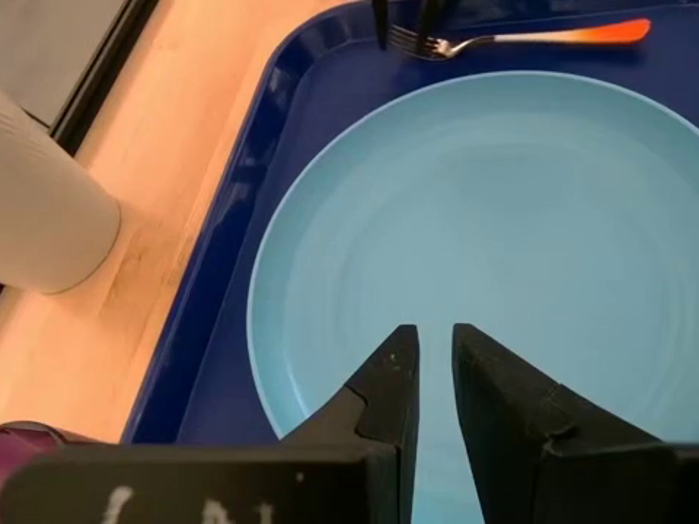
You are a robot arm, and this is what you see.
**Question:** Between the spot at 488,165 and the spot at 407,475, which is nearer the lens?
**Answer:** The spot at 407,475

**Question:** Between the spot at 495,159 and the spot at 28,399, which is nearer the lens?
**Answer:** The spot at 495,159

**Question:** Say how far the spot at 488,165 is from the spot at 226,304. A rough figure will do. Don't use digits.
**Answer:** Nineteen centimetres

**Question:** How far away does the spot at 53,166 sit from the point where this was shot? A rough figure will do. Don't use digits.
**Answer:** Thirty-three centimetres

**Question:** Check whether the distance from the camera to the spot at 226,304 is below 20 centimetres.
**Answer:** No

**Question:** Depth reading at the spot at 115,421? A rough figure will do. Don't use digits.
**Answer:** Thirty centimetres

